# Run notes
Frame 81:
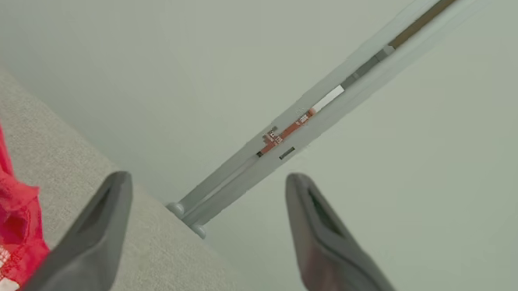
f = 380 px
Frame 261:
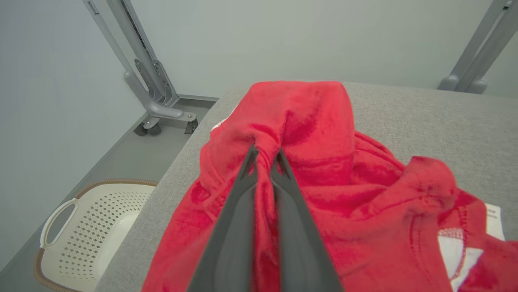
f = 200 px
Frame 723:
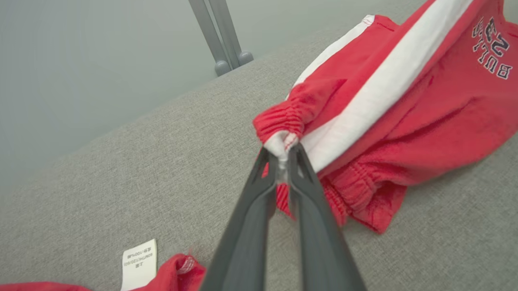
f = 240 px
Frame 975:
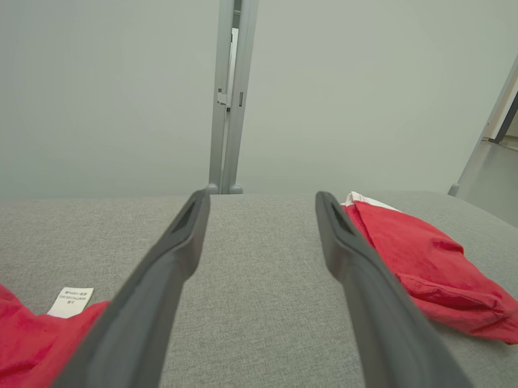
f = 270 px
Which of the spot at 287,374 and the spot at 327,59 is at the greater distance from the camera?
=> the spot at 327,59
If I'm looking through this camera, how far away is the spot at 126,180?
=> 67.9 cm
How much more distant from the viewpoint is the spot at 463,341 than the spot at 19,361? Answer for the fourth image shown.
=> 8.8 cm
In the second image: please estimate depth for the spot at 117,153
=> 76.9 cm
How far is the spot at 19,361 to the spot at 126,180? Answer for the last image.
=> 56.6 cm
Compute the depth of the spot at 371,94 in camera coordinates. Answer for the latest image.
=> 77.2 cm
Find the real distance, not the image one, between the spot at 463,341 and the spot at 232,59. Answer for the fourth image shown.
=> 65.4 cm
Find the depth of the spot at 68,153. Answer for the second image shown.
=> 54.2 cm
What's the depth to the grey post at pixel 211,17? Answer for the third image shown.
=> 56.1 cm
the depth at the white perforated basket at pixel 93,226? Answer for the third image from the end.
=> 51.0 cm
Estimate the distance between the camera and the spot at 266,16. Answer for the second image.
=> 54.1 cm
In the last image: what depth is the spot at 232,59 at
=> 62.5 cm
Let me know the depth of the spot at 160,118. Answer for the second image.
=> 82.8 cm
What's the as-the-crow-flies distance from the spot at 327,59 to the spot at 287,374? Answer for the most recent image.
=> 70.6 cm
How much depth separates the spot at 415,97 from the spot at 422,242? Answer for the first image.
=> 12.6 cm
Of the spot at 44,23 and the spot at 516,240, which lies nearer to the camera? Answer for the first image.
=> the spot at 44,23
